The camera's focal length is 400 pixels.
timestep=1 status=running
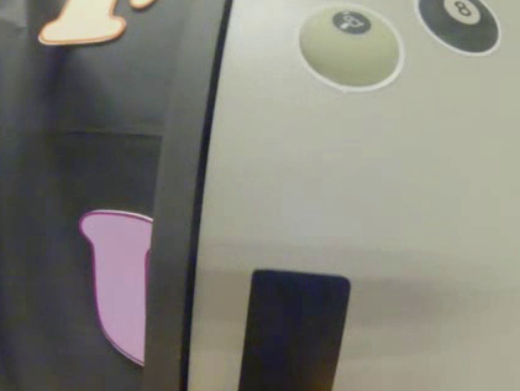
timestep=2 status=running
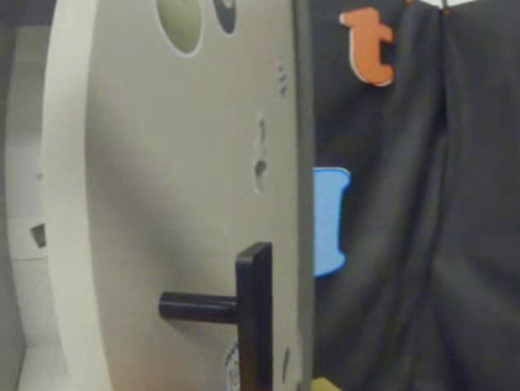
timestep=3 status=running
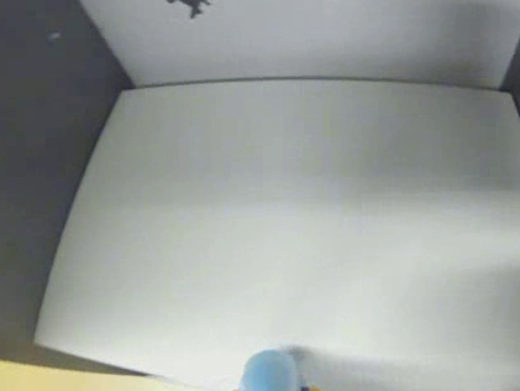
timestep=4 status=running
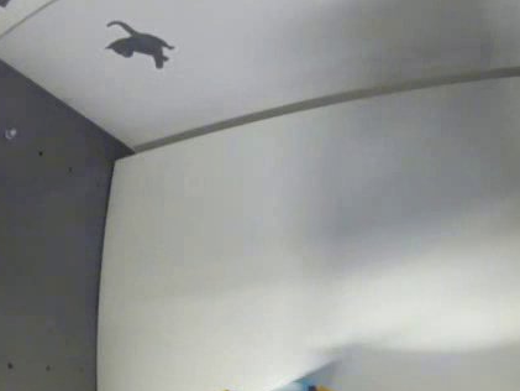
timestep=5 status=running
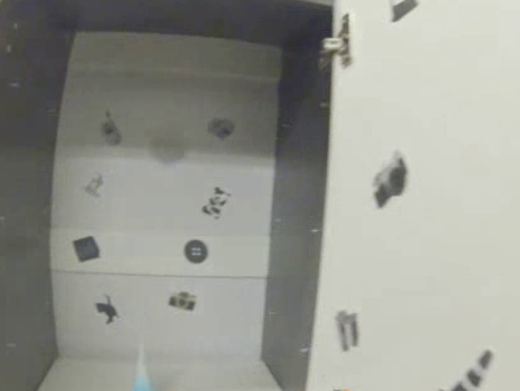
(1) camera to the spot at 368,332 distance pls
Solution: Roughly 11.8 inches.
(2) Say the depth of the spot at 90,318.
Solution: Depth: 23.6 inches.
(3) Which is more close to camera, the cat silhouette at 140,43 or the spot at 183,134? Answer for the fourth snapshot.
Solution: I'd say the cat silhouette at 140,43.
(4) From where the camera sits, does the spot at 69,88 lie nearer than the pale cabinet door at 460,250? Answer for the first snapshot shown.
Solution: no
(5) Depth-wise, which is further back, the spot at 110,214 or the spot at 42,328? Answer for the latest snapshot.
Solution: The spot at 110,214 lies farther out.
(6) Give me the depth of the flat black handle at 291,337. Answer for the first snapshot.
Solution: Around 4.4 inches.
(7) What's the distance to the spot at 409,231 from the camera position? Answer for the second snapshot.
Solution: Roughly 38.6 inches.
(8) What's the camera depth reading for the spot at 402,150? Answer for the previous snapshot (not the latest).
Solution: I'd estimate 9.3 inches.
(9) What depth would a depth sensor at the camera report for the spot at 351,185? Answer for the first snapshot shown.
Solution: 5.7 inches, roughly.
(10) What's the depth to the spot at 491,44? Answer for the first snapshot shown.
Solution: Its depth is about 6.0 inches.
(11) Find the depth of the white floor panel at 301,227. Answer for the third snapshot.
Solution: I'd say 10.0 inches.
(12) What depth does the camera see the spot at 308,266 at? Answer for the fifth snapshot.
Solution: That's 18.2 inches.
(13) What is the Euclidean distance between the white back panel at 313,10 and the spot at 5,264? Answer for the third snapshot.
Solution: approx 11.9 inches
